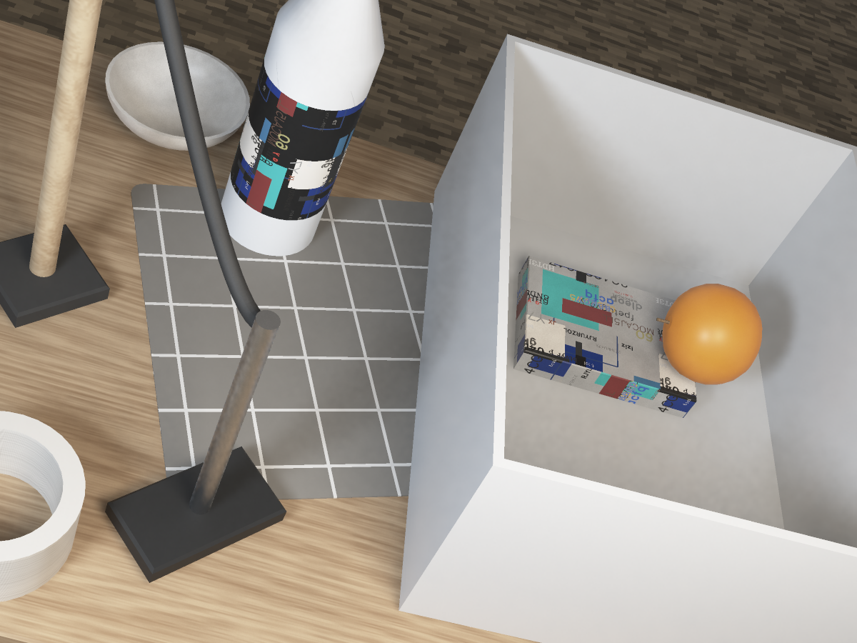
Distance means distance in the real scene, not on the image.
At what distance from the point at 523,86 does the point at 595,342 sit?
20.6 centimetres

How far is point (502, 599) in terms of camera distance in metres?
0.812

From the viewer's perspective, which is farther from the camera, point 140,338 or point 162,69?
point 162,69

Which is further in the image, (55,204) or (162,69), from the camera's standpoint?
(162,69)

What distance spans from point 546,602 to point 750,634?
0.134 metres

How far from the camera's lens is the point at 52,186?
824 mm

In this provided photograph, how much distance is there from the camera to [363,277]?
1007 mm

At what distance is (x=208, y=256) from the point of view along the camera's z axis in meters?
0.969

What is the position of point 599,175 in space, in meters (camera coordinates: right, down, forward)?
(0.140, -0.120, 1.066)

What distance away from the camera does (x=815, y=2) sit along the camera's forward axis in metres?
3.264

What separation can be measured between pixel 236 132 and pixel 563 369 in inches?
13.12

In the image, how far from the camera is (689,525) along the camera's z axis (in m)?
0.739

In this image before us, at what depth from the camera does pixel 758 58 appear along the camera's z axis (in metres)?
2.997

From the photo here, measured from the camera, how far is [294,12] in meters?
0.855

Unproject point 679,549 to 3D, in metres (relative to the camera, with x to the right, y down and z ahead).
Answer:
(0.147, 0.133, 0.758)

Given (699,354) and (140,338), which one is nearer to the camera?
(140,338)

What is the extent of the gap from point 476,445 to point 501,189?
194mm

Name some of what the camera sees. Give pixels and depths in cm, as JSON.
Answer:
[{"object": "bowl", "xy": [156, 100], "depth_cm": 105.4}]
